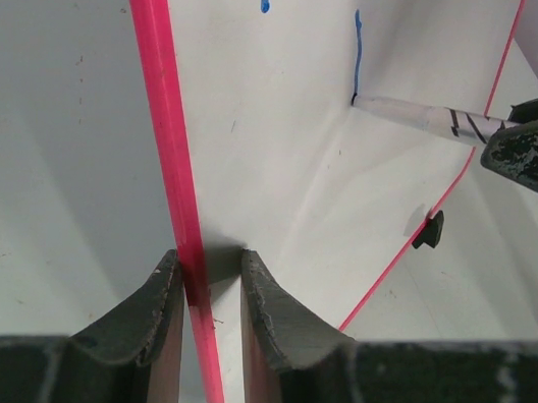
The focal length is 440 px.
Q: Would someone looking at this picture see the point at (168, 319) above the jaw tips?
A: no
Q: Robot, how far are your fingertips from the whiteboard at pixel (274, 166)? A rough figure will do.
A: 4 centimetres
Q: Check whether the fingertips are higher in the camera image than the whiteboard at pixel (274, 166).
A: no
